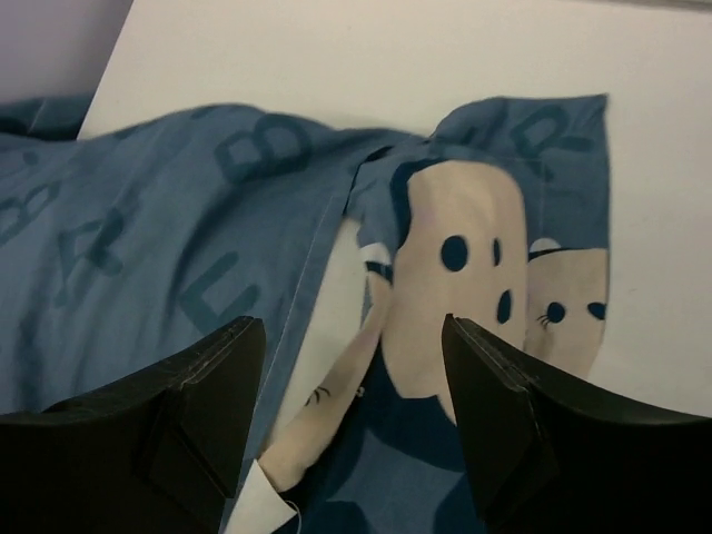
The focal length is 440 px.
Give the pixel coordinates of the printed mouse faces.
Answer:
(462, 273)

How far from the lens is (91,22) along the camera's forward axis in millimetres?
511

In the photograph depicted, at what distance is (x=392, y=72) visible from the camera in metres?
0.370

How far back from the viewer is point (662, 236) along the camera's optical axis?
0.289 meters

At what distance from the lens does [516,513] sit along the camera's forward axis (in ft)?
0.268

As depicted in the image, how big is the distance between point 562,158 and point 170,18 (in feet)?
1.427

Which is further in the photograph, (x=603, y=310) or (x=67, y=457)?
(x=603, y=310)

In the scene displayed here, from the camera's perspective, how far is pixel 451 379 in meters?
0.136

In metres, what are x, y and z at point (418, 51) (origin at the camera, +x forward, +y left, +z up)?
(0.364, -0.057, 0.184)

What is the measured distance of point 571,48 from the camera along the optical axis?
1.061ft

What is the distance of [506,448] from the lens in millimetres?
87

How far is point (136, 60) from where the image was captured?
47.9cm

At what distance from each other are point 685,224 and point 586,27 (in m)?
0.165

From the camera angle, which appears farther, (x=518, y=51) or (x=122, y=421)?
(x=518, y=51)

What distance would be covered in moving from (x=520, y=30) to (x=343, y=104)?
15.5 centimetres

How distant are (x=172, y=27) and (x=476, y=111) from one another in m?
0.358

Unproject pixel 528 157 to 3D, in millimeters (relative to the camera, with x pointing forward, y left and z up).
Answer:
(310, -128, 80)

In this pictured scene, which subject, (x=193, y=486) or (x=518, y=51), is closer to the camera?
(x=193, y=486)
